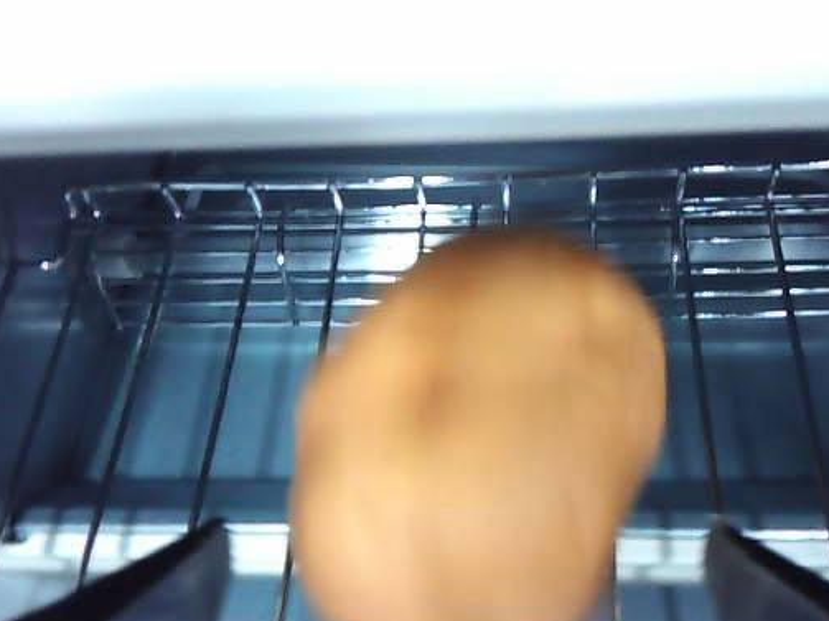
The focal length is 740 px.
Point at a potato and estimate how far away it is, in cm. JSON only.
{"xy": [483, 424], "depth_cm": 11.4}
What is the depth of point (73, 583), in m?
0.204
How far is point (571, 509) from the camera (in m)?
0.113
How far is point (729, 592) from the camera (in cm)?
11.4
